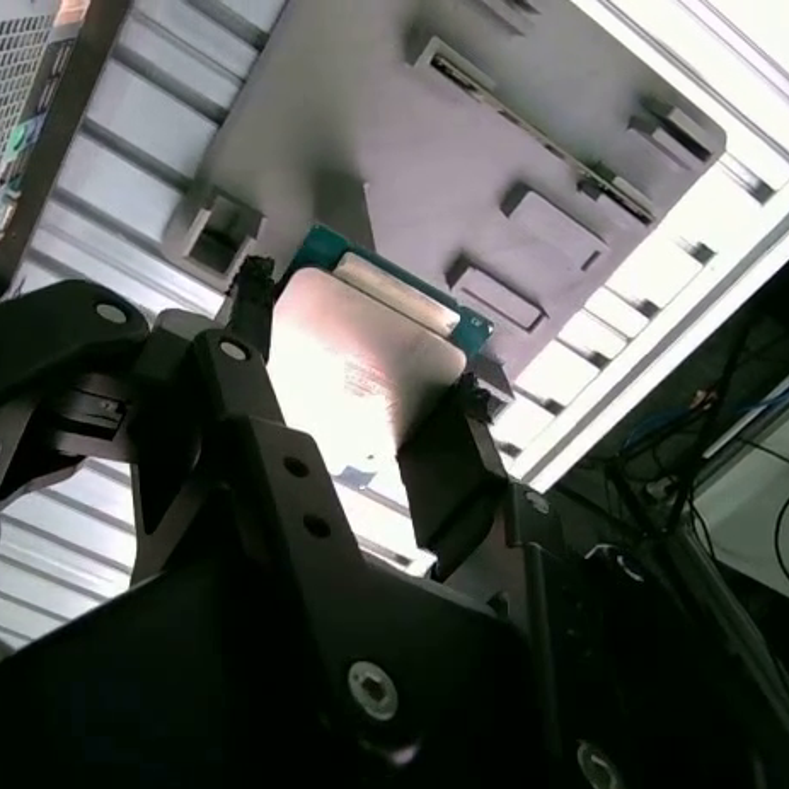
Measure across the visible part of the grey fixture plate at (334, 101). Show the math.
Physical size ≈ 21.7 cm
Edge pixels: (266, 49), (635, 247)
Size in pixels = √((635 - 266)² + (247 - 49)²) = 419 px
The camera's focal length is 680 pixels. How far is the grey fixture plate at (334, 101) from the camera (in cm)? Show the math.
Distance = focal length · physical size / size in pixels = 680 · 21.7 / 419 = 35.2 cm
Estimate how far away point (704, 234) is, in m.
0.364
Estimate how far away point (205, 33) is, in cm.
31.7
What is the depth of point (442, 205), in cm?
35.2
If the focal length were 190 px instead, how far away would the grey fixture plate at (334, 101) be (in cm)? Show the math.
Distance = focal length · physical size / size in pixels = 190 · 21.7 / 419 = 9.8 cm
